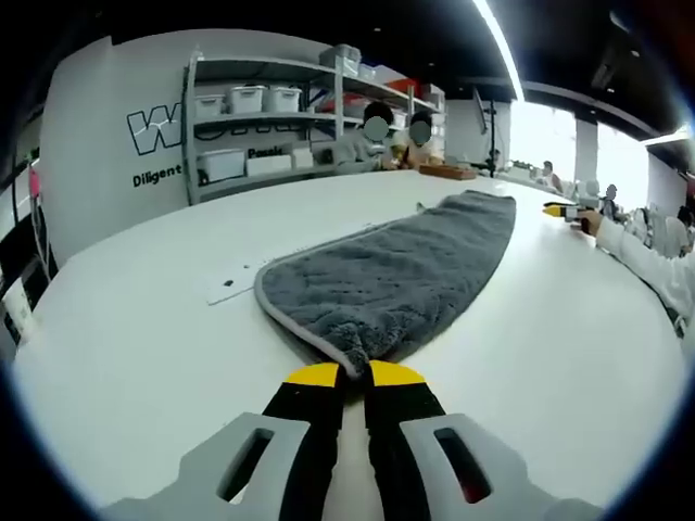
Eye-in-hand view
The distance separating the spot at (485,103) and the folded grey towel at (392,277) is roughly 22 ft.
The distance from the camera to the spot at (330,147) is 9 ft.
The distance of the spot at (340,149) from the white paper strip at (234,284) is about 5 ft.
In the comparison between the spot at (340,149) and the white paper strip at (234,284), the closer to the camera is the white paper strip at (234,284).
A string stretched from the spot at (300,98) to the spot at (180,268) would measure 10 ft.
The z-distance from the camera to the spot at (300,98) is 8 ft.
